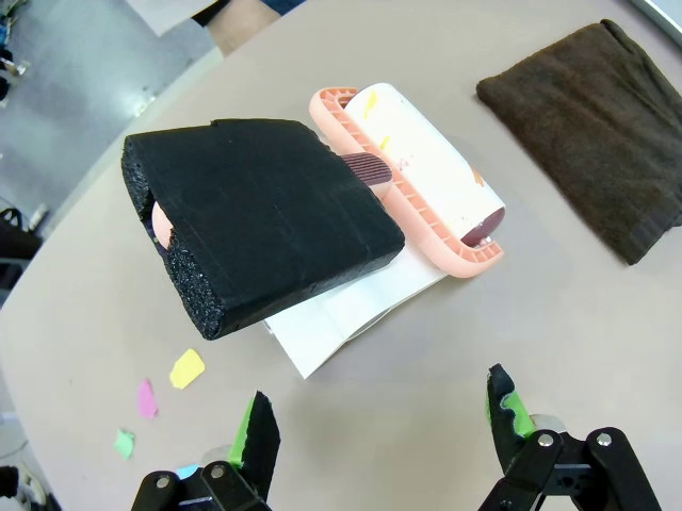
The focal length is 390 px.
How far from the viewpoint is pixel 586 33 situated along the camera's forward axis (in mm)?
233

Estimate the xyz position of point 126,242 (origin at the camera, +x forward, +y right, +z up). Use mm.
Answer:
(290, -179, 16)

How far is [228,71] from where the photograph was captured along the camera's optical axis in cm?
29.9

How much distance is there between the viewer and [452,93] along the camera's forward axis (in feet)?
0.846

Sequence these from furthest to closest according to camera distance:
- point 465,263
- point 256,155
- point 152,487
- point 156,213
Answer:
point 465,263 > point 256,155 > point 156,213 > point 152,487

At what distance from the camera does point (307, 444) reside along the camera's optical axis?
0.236 m

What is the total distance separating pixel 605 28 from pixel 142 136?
352mm

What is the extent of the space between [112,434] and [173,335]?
0.114 metres

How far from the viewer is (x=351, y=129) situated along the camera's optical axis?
20.2 cm

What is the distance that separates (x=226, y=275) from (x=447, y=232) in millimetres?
116

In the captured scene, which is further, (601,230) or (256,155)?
(601,230)

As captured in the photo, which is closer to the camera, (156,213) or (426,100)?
(156,213)

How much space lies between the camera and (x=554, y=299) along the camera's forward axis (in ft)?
0.727

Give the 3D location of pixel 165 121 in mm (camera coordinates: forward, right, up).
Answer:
(303, -155, 123)

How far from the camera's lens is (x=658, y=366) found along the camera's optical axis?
197mm

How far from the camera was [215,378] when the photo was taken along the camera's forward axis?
0.255m

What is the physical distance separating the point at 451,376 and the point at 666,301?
6.64 inches
